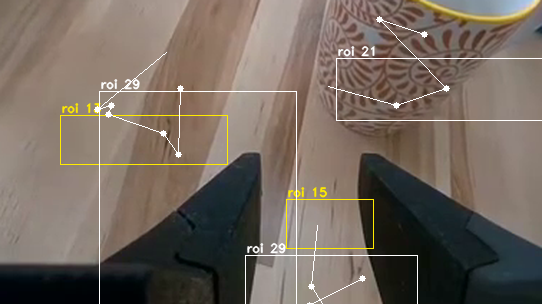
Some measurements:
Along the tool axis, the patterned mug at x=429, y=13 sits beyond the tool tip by 83 millimeters.
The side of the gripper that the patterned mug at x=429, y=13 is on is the right.
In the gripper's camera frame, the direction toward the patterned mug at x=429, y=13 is up.
